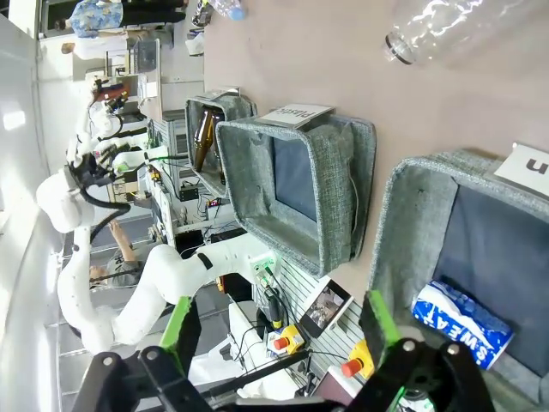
point (74, 386) z-depth (m): 2.5
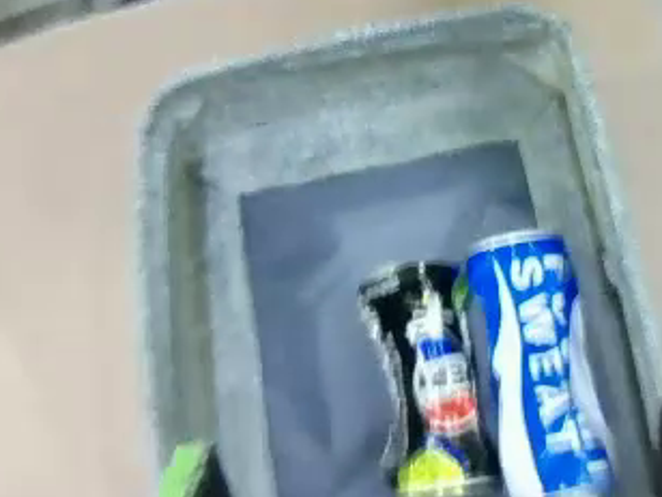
point (254, 7) z-depth (m): 0.5
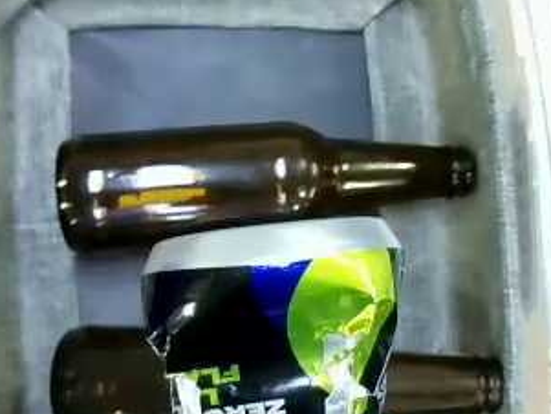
point (319, 167) z-depth (m): 0.3
